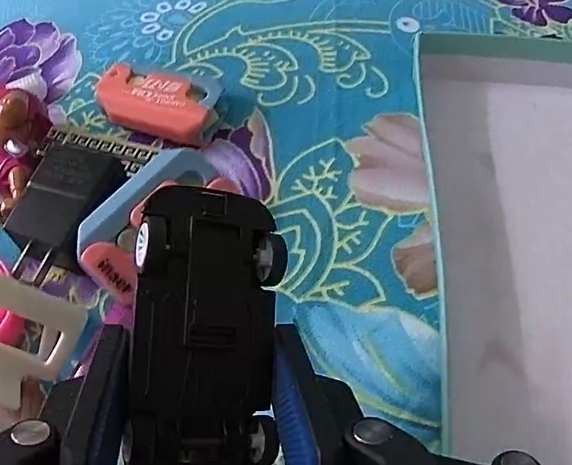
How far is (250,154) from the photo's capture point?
0.246 meters

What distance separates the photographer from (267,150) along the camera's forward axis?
0.807 ft

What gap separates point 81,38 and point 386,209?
0.239 metres

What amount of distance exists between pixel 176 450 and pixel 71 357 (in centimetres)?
10.8

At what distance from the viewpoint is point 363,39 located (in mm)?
283

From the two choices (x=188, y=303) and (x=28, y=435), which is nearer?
(x=28, y=435)

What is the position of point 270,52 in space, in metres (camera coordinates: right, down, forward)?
(-0.007, -0.106, 0.283)

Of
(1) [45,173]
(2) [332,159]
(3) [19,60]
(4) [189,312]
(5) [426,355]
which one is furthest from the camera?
(3) [19,60]

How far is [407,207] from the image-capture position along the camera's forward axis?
221mm

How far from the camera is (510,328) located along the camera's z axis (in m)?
0.184

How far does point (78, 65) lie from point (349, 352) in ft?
0.801

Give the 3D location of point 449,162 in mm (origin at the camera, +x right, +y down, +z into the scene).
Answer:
(79, -32, 230)

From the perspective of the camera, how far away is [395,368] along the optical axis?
0.181 meters

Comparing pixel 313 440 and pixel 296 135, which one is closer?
pixel 313 440

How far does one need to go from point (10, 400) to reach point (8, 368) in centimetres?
1.3

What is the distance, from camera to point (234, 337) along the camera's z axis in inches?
4.32

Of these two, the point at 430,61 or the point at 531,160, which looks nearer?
the point at 531,160

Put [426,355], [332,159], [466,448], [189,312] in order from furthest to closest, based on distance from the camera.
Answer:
1. [332,159]
2. [426,355]
3. [466,448]
4. [189,312]

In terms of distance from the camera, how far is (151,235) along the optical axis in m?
0.108

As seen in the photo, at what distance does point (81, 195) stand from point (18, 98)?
0.078 m

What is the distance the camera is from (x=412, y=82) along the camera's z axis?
266mm

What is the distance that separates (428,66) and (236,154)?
0.115m

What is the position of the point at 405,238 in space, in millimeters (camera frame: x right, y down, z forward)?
(52, 3, 213)
